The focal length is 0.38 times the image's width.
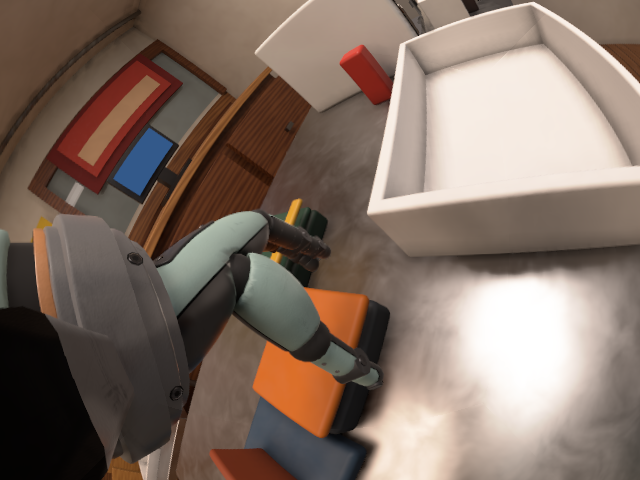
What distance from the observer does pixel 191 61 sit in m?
2.18

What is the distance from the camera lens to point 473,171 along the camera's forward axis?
0.813 feet

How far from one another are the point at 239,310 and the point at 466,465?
0.795 feet

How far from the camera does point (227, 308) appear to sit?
2.56 inches

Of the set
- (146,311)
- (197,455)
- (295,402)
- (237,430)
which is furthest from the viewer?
(197,455)

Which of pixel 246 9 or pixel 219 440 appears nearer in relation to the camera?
pixel 219 440

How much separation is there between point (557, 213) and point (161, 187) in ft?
9.07

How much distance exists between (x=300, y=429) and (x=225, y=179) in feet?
5.24

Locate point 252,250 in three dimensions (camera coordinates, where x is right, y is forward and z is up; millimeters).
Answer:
(-26, 90, -4)

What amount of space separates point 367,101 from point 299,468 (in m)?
0.73

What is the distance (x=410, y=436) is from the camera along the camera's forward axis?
17.0 centimetres

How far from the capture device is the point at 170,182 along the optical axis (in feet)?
5.01

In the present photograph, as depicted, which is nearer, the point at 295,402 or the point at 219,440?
the point at 295,402

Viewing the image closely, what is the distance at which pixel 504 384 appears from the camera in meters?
0.14

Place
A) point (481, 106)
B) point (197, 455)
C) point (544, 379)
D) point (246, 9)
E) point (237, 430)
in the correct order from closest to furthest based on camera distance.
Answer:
point (544, 379) < point (481, 106) < point (237, 430) < point (197, 455) < point (246, 9)

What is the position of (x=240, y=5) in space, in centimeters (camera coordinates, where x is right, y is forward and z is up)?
(-77.6, 146.0, 229.0)

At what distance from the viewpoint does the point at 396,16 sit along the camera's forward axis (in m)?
0.35

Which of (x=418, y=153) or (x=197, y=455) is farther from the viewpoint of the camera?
(x=197, y=455)

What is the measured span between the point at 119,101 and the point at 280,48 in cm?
247.6

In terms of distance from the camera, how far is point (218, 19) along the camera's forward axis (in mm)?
1616

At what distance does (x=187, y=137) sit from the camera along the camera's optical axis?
7.551 ft

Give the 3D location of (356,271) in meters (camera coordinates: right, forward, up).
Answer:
(0.050, 0.326, -0.043)

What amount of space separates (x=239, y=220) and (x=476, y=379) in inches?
9.10
